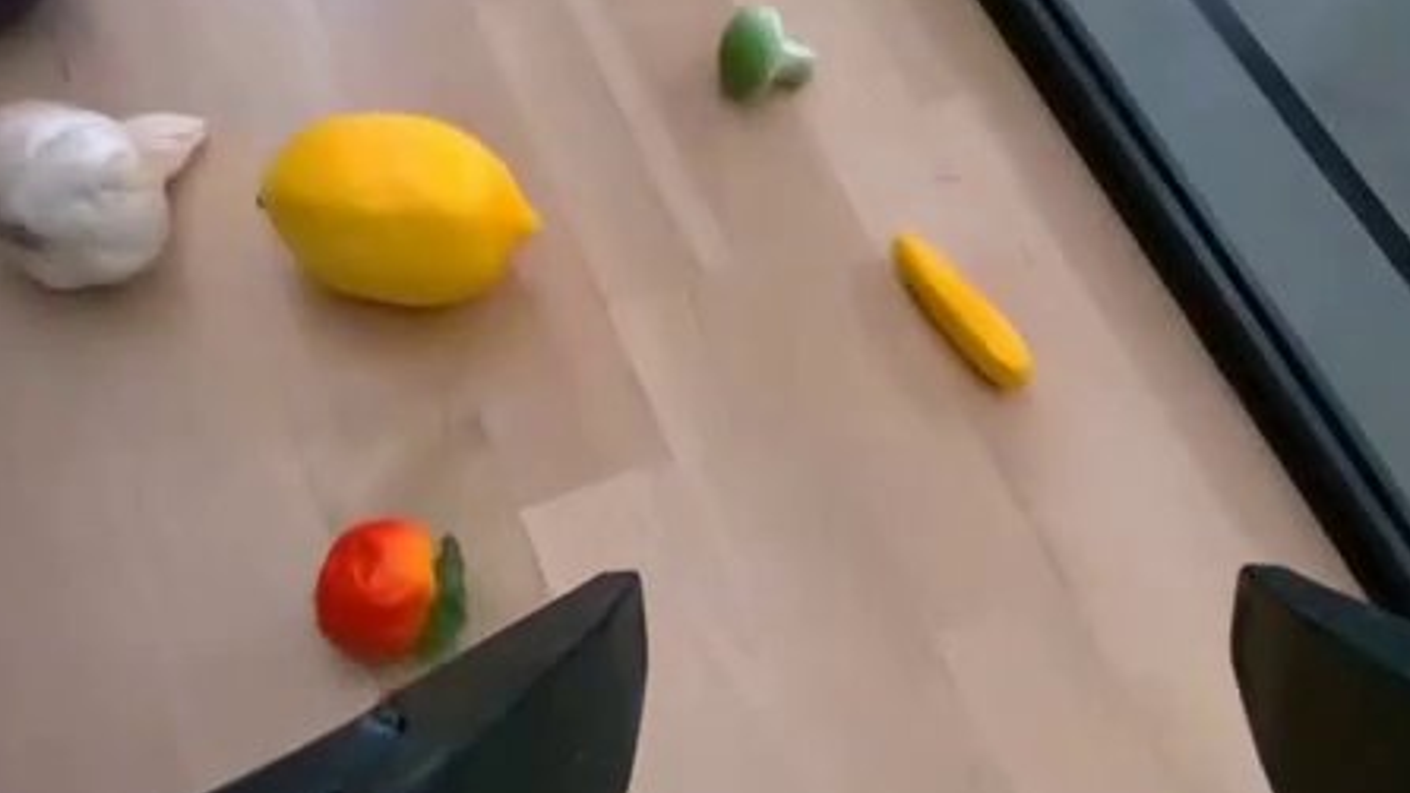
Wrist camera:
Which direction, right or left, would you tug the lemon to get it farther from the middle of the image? left
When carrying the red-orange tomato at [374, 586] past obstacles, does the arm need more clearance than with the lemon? no
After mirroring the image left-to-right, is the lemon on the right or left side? right
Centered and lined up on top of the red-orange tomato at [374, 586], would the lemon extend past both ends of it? yes
